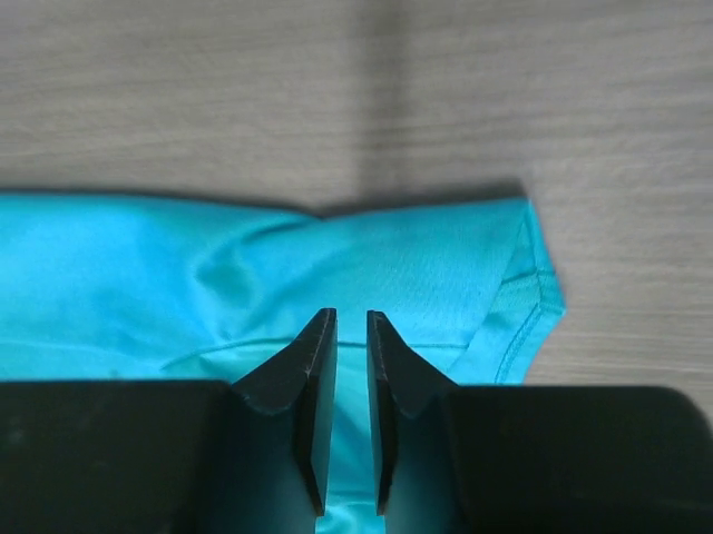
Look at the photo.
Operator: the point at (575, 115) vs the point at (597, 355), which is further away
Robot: point at (597, 355)
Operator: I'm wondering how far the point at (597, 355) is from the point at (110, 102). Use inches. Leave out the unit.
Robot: 9.7
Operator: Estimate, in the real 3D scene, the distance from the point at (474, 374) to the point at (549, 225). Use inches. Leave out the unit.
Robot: 3.4
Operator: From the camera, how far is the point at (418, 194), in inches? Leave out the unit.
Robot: 7.1
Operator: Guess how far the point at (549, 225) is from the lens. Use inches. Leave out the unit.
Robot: 6.9
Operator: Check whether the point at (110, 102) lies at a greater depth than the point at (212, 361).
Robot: nope
